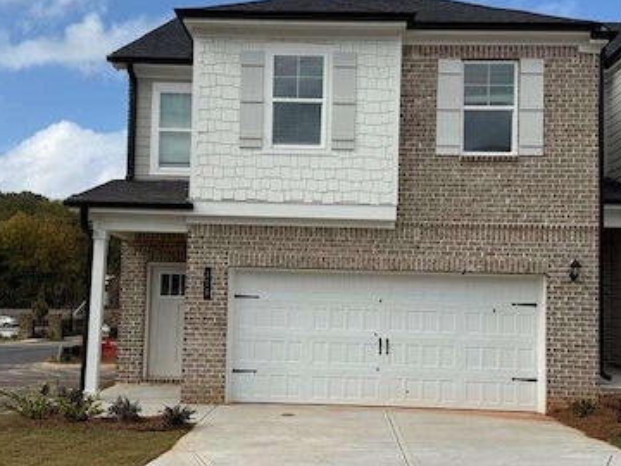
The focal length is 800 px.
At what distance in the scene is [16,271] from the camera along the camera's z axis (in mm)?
79818

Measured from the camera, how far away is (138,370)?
50.2ft

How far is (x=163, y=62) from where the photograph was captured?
49.2 feet

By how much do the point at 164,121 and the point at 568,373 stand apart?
8501 millimetres

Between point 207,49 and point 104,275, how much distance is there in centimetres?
412

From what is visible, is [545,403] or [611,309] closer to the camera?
[545,403]

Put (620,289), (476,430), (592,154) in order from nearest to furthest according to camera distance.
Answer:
(476,430)
(592,154)
(620,289)

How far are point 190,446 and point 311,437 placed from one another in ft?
5.10

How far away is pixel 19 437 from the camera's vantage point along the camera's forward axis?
32.4 feet

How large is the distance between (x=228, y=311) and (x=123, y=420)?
2.77 metres

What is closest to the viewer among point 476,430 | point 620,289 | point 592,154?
point 476,430

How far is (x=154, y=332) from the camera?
15460mm

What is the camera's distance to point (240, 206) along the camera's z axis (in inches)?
505

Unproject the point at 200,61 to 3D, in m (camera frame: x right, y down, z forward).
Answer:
(-1.77, -2.78, 13.05)

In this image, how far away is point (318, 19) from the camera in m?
12.7

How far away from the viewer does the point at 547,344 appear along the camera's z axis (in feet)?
41.3

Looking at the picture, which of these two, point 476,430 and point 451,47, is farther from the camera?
point 451,47

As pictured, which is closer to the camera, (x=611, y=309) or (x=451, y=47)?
(x=451, y=47)

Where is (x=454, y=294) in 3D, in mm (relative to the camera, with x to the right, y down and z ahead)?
(2333, 993, 12996)

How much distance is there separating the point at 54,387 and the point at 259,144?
7.15 m

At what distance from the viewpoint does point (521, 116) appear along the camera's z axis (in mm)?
12879

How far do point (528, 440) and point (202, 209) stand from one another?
239 inches

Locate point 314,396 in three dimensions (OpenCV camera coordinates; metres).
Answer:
(0.07, 2.63, 12.90)
